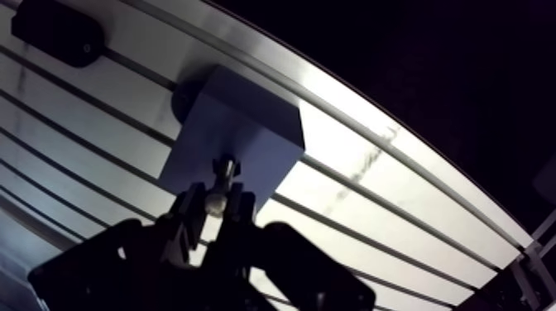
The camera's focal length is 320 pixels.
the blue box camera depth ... 186mm
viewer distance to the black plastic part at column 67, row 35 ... 207mm
